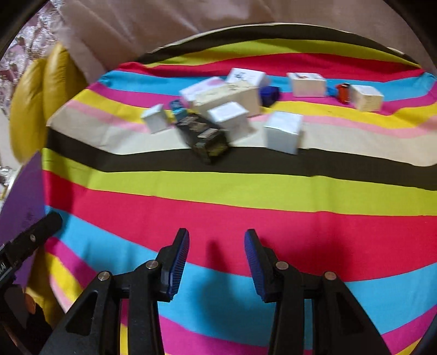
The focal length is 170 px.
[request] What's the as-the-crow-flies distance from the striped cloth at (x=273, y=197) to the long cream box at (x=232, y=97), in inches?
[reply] 6.2 inches
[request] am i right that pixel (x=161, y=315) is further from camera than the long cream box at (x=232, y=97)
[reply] No
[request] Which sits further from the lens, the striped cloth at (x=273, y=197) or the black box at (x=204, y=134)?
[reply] The black box
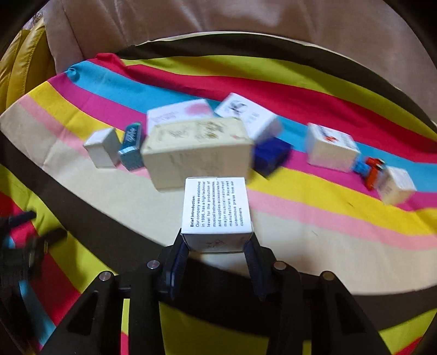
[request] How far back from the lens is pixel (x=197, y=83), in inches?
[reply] 9.3 inches
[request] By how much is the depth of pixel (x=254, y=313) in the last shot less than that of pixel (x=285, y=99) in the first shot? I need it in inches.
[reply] 6.7 inches
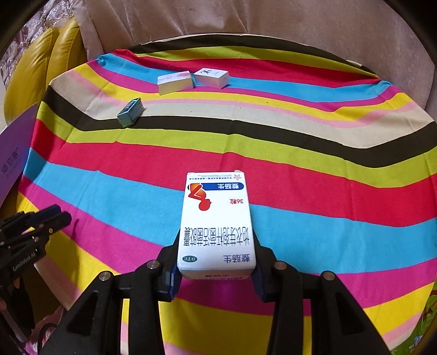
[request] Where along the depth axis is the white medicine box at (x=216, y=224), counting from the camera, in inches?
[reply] 3.5 inches
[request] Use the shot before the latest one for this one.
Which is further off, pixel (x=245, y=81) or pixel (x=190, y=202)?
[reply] Pixel (x=245, y=81)
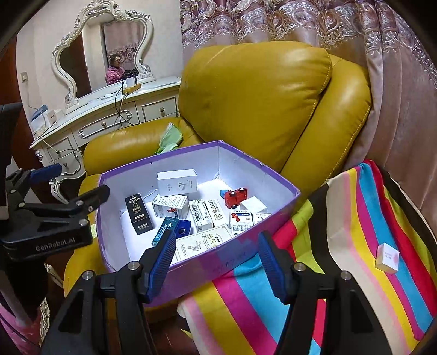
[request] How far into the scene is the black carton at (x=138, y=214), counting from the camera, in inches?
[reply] 11.7 inches
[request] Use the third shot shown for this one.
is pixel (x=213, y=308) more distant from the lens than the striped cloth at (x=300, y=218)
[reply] No
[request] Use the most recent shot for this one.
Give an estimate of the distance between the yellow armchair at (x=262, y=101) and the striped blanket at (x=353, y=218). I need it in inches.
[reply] 13.4 inches
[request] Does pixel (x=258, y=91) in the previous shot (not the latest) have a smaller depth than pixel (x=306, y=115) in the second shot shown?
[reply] No
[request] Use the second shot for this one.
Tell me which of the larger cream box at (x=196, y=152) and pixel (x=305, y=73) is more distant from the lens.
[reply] Pixel (x=305, y=73)
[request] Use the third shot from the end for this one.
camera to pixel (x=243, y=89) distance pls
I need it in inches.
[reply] 9.2 inches
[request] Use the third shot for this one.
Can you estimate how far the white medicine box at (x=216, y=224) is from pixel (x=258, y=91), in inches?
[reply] 15.1 inches
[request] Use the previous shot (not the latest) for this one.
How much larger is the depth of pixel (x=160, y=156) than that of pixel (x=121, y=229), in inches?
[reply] 2.5 inches
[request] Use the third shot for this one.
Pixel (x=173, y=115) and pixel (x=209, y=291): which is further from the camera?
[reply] Pixel (x=173, y=115)
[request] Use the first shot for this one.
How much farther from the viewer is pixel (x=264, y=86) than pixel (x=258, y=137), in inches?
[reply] 1.7 inches
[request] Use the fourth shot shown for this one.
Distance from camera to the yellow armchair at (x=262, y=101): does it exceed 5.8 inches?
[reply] Yes
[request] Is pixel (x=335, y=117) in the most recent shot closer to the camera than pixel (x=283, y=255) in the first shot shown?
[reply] No
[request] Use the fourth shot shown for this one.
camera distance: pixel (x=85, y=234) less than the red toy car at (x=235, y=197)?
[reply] Yes
